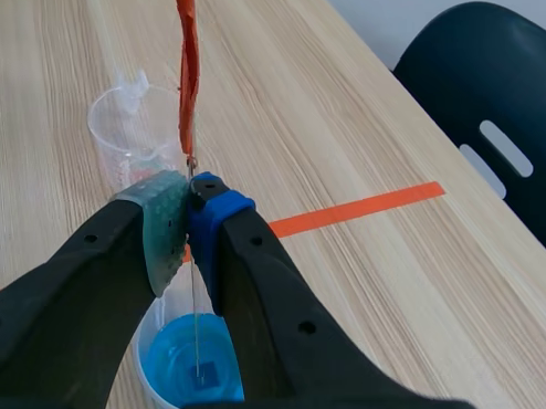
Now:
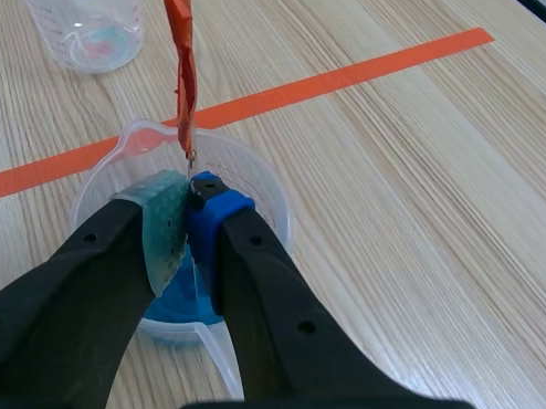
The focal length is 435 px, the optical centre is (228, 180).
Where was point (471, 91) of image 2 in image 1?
[422, 236]
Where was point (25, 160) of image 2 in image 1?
hidden
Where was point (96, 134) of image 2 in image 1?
hidden
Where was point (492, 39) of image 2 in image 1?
[444, 192]
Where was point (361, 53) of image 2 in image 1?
[342, 196]
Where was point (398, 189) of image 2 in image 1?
[358, 314]
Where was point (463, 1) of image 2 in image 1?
[425, 157]
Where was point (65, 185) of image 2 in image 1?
hidden
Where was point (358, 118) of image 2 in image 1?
[334, 253]
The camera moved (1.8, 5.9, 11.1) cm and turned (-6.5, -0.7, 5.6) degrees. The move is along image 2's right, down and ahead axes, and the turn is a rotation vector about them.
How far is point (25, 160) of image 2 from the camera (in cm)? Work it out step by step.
Match in image 1: hidden, so can't triangulate
Depth: about 29.9 cm
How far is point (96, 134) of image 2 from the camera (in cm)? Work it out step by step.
Match in image 1: hidden, so can't triangulate
Depth: about 31.3 cm
